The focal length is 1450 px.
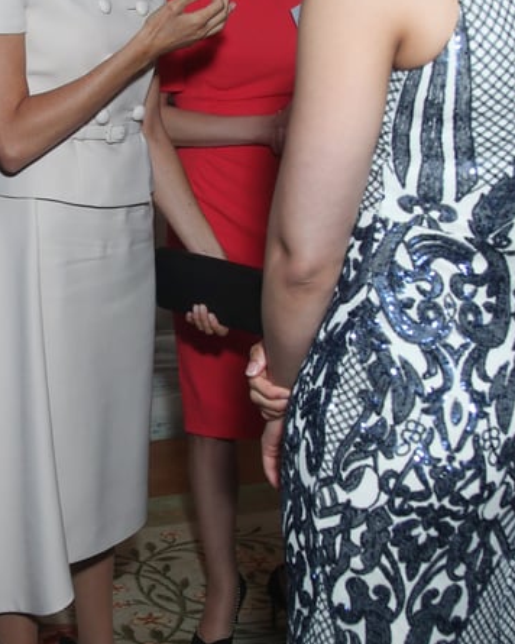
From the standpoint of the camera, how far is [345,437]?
1.61 meters

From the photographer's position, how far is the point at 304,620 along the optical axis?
1688 millimetres

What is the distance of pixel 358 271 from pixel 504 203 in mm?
170

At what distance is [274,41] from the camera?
312cm

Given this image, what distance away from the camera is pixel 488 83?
1501 millimetres

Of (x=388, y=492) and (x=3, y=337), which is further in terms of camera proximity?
(x=3, y=337)

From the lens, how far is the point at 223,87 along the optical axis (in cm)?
314

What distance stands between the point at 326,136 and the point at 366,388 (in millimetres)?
280

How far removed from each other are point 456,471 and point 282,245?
311mm

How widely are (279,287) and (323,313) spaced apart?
6cm

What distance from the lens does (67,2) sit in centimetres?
242

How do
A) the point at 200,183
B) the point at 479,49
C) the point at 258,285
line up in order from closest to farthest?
the point at 479,49
the point at 258,285
the point at 200,183

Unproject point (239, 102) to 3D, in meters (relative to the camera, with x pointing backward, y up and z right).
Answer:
(-3.15, 0.48, -0.04)

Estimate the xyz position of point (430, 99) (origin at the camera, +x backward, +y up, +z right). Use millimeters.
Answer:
(-1514, 231, 178)

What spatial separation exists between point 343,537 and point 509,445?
0.21m

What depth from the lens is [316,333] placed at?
168 centimetres

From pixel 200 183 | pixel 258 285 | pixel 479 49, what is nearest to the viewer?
pixel 479 49

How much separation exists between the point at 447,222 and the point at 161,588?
221 cm

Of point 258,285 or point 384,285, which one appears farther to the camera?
point 258,285

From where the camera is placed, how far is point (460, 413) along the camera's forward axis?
5.22 ft

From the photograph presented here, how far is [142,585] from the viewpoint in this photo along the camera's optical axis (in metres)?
3.61

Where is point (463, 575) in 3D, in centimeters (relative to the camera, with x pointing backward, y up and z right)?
(-165, -28, 23)

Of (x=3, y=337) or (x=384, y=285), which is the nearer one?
(x=384, y=285)
